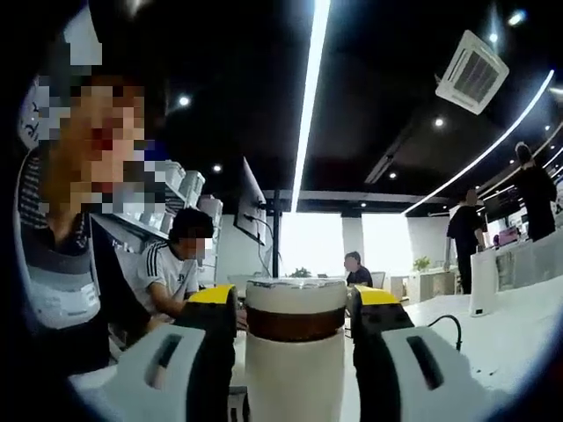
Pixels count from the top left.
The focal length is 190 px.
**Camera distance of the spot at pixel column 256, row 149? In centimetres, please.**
About 296.7 cm from the camera.

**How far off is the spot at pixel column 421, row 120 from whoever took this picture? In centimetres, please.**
That's 205.0 cm.

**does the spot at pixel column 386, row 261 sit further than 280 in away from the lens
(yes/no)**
No

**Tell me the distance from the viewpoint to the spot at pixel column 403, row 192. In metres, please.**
4.106 m or so.

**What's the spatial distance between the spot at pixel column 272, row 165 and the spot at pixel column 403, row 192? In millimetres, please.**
3293 mm

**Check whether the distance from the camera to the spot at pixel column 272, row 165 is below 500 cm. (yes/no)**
Yes

